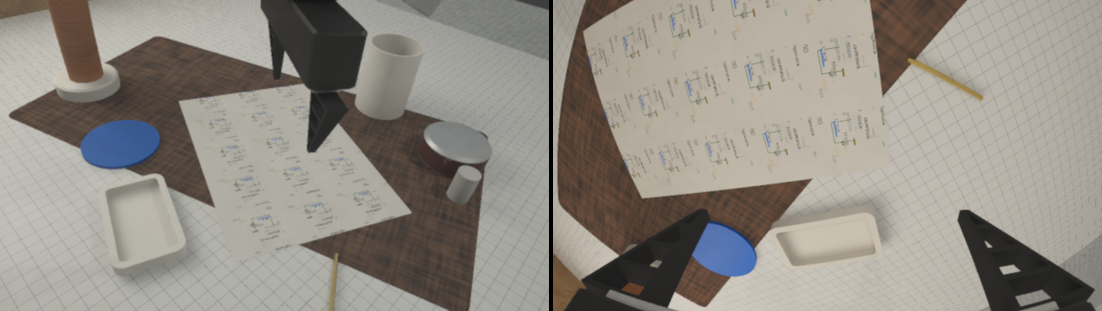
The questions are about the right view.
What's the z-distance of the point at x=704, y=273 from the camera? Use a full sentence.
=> Measured from the camera, the point at x=704, y=273 is 356 mm away.
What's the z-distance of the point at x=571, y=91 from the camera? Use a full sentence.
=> Measured from the camera, the point at x=571, y=91 is 239 mm away.
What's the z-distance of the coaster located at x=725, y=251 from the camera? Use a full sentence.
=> Measured from the camera, the coaster located at x=725, y=251 is 323 mm away.
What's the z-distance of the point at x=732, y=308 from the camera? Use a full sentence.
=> Measured from the camera, the point at x=732, y=308 is 395 mm away.
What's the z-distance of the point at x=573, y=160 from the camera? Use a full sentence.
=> Measured from the camera, the point at x=573, y=160 is 285 mm away.
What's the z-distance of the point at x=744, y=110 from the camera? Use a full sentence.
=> Measured from the camera, the point at x=744, y=110 is 243 mm away.
